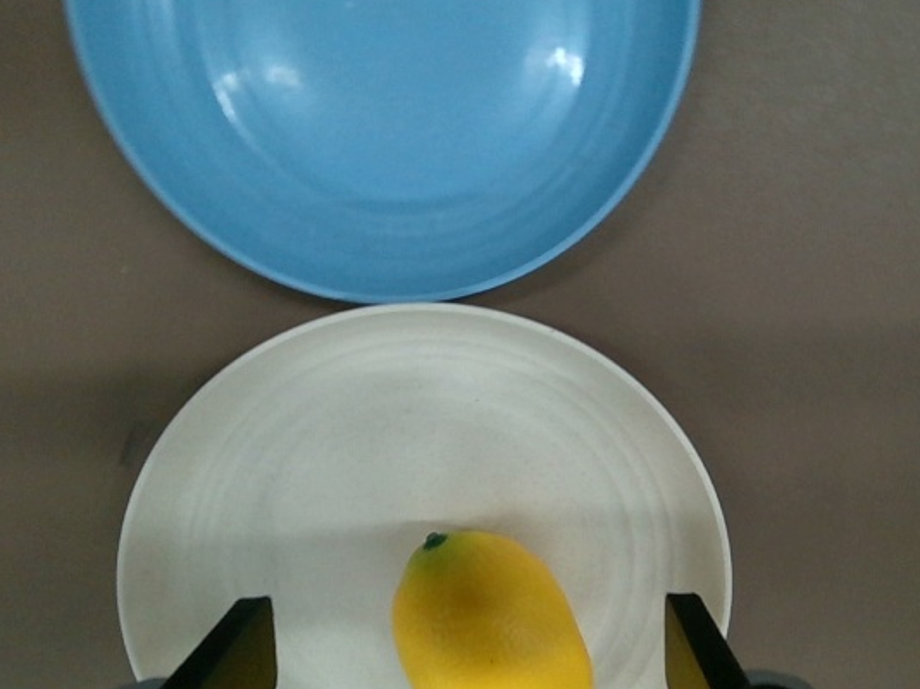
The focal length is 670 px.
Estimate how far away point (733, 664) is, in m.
0.117
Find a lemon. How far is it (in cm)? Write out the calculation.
Position in the image: (488, 646)
Edges: (412, 685), (569, 606)
Span in the image = sqrt((569 - 412)^2 + (685 - 606)^2) = 176 px
Physical span: about 5.6 cm
Depth = focal length * physical span / span in the image = 670 * 5.6 / 176 = 21.3 cm
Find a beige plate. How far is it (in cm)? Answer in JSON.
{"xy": [304, 462], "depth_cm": 25.1}
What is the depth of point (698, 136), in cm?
24.2
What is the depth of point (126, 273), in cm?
24.3
